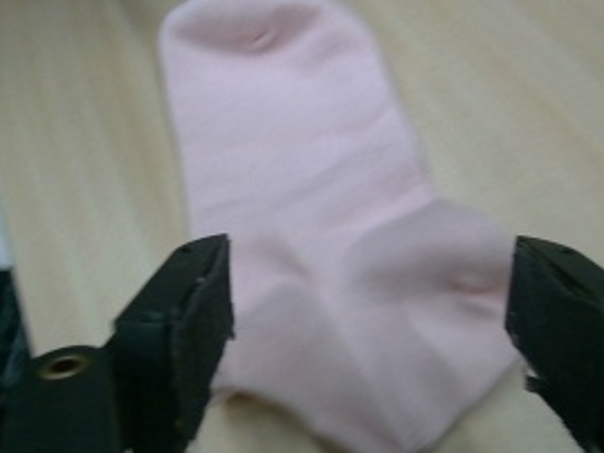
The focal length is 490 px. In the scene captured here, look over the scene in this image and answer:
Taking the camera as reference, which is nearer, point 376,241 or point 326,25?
point 376,241

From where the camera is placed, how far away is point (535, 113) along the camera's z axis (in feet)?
0.55

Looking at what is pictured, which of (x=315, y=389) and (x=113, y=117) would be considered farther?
(x=113, y=117)

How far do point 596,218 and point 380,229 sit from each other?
67 millimetres

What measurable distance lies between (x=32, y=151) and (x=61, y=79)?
3.6 cm

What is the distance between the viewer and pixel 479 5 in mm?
196

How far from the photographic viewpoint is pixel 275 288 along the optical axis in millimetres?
150

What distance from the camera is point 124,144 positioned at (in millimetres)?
183

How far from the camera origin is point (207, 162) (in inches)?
6.88

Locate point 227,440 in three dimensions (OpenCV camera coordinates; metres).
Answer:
(-0.020, 0.058, 0.131)

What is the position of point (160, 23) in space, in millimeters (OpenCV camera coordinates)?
(-60, -86, 213)

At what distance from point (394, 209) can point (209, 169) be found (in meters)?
0.07

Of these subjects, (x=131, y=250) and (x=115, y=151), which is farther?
(x=115, y=151)

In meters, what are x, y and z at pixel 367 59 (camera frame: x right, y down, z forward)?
(0.025, -0.064, 0.188)

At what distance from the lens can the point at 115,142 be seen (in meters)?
0.18

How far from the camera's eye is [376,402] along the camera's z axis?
0.429ft

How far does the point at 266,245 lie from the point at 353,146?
0.05 m

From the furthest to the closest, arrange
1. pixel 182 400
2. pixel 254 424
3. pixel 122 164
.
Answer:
pixel 122 164 > pixel 254 424 > pixel 182 400

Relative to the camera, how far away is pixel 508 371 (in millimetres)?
130

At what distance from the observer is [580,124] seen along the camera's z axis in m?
0.16

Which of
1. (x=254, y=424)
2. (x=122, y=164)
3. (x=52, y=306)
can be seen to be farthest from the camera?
(x=122, y=164)

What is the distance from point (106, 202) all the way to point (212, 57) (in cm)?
7.1

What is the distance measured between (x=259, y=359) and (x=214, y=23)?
131 mm
